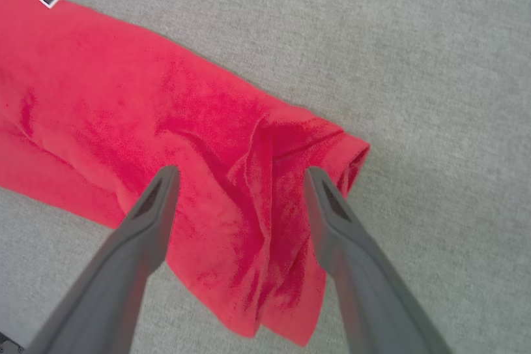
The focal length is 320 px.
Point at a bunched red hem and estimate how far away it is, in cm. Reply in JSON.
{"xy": [277, 145], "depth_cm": 17.2}
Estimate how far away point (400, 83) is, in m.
0.182
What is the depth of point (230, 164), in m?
0.176
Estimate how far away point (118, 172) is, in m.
0.187
